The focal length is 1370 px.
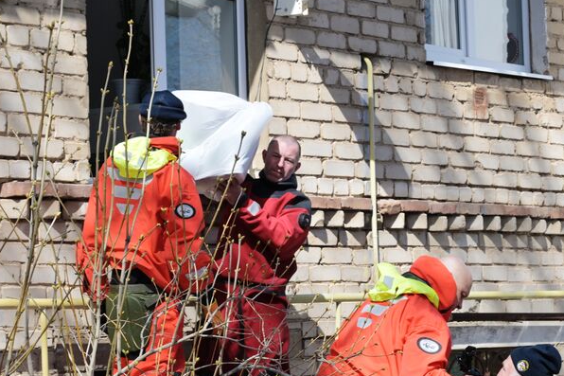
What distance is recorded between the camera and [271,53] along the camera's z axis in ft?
26.0

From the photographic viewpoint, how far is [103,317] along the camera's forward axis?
20.8ft

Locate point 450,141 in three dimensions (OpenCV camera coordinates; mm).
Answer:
(1097, -301, 8906)

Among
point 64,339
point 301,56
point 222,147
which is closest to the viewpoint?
point 64,339

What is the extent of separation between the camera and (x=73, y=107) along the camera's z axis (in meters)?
7.03

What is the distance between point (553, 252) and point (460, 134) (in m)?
1.17

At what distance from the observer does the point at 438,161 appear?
8.81 metres

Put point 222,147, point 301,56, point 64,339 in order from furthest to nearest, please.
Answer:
point 301,56 → point 222,147 → point 64,339

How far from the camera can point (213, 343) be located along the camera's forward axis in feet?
21.4

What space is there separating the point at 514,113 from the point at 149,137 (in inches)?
148

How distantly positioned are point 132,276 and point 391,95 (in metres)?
2.86

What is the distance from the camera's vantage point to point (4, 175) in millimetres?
6700

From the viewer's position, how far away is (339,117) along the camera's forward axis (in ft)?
27.1

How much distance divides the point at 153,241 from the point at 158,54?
184cm

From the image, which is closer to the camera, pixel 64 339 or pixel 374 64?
pixel 64 339

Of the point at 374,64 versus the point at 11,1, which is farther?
the point at 374,64

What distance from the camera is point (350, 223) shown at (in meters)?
8.19

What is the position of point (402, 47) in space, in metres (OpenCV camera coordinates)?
(0.76, -0.88, 8.69)

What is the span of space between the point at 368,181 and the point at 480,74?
1.31 m

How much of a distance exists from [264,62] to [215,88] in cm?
34

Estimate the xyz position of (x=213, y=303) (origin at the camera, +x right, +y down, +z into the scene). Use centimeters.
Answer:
(-25, 42, 504)

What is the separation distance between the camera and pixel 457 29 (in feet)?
30.5

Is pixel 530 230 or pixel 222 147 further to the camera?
pixel 530 230
